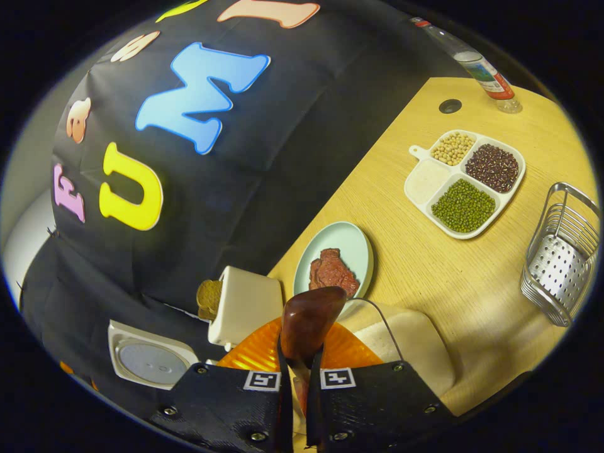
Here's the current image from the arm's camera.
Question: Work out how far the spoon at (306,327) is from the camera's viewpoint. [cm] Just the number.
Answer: 7.8

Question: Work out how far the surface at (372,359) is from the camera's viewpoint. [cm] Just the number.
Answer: 7.4

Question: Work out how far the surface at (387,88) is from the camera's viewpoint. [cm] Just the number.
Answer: 36.8

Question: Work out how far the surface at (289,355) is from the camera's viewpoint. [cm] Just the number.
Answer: 8.1

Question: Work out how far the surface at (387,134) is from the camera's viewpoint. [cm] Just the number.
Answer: 41.5

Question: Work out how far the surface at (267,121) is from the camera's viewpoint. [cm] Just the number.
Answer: 42.6

